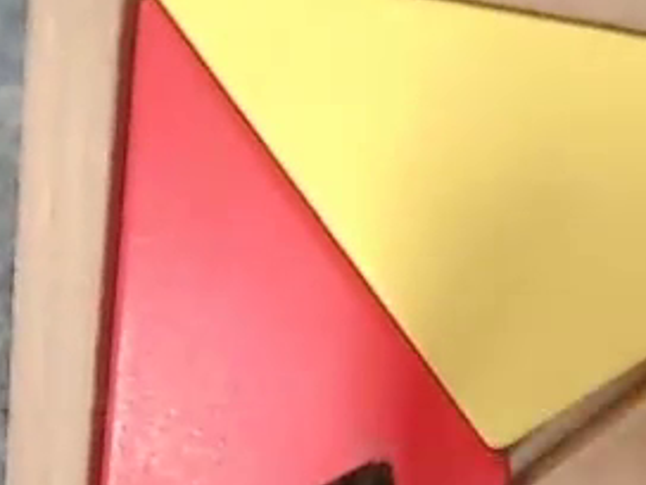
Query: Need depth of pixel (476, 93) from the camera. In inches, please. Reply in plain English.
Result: That's 4.7 in.
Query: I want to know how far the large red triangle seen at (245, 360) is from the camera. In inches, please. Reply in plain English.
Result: Roughly 5.1 in.
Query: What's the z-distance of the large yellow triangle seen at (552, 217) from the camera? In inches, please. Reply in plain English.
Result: I'd say 4.7 in.
